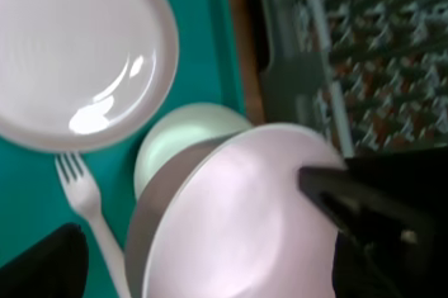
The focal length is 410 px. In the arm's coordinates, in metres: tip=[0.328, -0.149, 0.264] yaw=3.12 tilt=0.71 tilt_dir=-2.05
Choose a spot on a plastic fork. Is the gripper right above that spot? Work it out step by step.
Plastic fork: at (90, 204)
Where the gripper would land: (96, 187)
Gap right in the image: about -0.004 m
Gap up in the image: about -0.013 m
Image right, in the arm's axes = (cos(yaw), sin(yaw)) = (cos(3.12), sin(3.12)) = (-1.000, 0.022)
Image up, in the arm's axes = (-sin(yaw), cos(yaw)) = (-0.022, -1.000)
Move = gap right * image right + gap up * image up = -0.004 * (-1.000, 0.022) + (-0.013) * (-0.022, -1.000) = (0.004, 0.013) m
New position = tip + move = (0.328, -0.149) + (0.004, 0.013) = (0.332, -0.136) m
Length of the move = sqrt(0.004^2 + 0.013^2) = 0.014 m
Lined up (within 0.02 m)? 0.014 < 0.02, so yes
